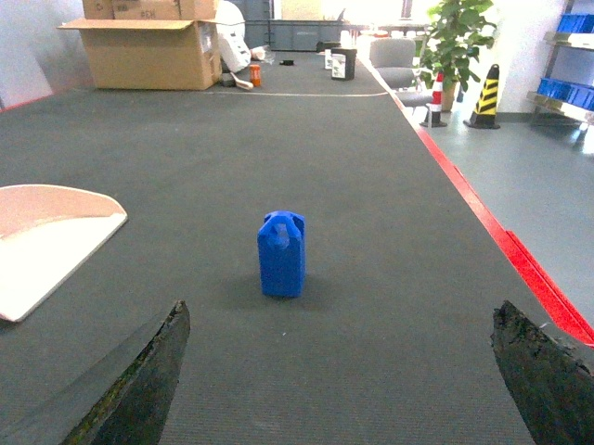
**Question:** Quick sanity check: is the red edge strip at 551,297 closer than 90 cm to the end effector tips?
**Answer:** Yes

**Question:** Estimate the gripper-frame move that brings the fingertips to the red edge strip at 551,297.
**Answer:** 27.4 cm to the right / 21.0 cm down / 25.7 cm forward

